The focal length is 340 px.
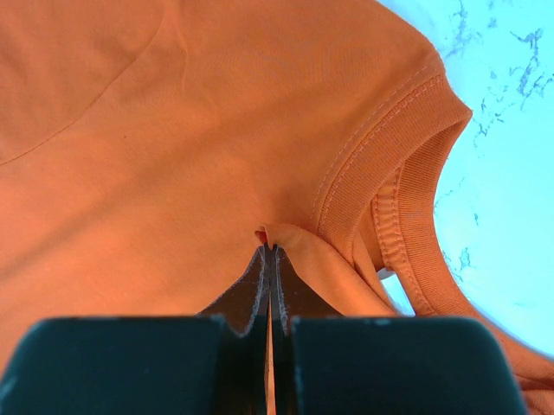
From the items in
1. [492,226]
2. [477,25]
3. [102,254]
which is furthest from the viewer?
[102,254]

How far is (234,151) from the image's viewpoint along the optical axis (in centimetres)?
16.3

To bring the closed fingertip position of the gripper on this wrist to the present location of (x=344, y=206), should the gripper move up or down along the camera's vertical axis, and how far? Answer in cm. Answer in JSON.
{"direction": "up", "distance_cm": 2.2}

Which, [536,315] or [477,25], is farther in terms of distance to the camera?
[536,315]

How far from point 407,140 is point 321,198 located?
0.046 m

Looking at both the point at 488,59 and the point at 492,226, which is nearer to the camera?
the point at 488,59

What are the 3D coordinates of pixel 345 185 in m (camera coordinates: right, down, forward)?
(0.033, -0.011, 0.157)

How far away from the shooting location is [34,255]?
0.660ft

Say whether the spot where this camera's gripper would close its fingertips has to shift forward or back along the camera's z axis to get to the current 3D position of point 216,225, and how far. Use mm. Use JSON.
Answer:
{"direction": "forward", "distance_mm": 27}

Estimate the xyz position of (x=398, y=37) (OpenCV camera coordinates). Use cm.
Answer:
(5.0, -6.9, 13.6)

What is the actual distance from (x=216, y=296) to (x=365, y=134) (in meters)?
0.119

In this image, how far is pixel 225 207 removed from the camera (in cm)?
17.2

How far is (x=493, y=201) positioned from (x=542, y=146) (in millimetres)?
29

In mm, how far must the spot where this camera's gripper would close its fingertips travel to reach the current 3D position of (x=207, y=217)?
46

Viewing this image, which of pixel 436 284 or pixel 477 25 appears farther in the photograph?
pixel 436 284

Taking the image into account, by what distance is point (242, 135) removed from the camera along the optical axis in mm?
159

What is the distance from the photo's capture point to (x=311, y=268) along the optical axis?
168mm

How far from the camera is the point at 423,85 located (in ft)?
0.451

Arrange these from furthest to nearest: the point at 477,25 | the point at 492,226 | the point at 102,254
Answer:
the point at 102,254 → the point at 492,226 → the point at 477,25

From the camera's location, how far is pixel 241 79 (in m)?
0.150

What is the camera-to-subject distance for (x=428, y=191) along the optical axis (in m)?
0.155

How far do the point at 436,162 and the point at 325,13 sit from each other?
0.260ft

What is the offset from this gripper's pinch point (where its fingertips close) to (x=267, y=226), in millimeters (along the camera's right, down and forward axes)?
(-2, -12, 17)

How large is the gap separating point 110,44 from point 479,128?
0.169 m

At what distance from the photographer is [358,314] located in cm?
17.2

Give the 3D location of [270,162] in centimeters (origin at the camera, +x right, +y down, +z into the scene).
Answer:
(-0.2, -2.2, 16.2)

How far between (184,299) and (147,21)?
0.144m
